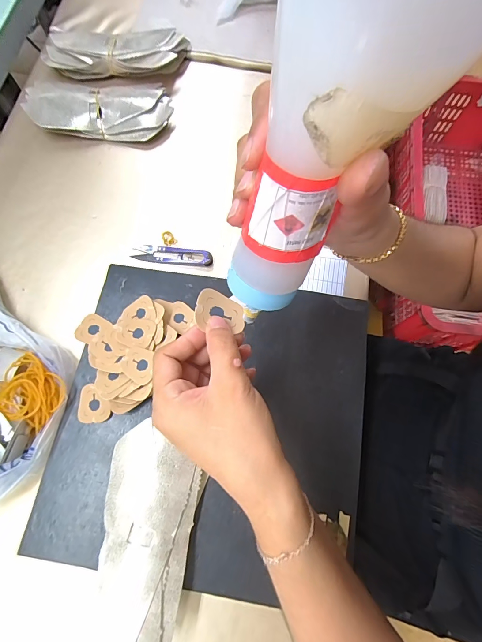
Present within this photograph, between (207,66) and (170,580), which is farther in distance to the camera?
(207,66)

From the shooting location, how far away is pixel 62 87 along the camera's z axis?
18.15 inches

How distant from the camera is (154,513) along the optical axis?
0.288 meters

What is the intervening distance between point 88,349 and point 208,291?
180 mm

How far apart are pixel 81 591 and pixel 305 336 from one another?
31.5cm

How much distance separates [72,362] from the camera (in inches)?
14.29

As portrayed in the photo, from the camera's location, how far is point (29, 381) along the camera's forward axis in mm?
330

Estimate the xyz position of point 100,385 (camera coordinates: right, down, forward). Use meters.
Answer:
(-0.140, 0.064, 0.329)

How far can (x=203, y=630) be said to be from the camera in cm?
30.1

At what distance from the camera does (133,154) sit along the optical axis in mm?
453

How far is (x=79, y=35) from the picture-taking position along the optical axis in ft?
1.578

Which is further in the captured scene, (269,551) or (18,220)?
(18,220)

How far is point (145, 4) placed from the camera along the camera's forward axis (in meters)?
0.521

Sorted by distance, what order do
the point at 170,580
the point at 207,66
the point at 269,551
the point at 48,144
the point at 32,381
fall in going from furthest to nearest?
the point at 207,66 > the point at 48,144 > the point at 32,381 > the point at 170,580 > the point at 269,551

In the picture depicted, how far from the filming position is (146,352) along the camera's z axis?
332mm

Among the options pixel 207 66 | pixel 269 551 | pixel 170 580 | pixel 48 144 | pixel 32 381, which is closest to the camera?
pixel 269 551

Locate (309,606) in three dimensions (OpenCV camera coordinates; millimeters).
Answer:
(39, 164, 189)

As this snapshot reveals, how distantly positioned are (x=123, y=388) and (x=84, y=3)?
0.623 m

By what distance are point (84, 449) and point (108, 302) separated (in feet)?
0.510

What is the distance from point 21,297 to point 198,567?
1.146 ft

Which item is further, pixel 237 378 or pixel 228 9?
pixel 228 9

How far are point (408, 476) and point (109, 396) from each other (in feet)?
1.045

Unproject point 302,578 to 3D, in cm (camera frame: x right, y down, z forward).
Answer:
(3.5, 14.7, 18.7)
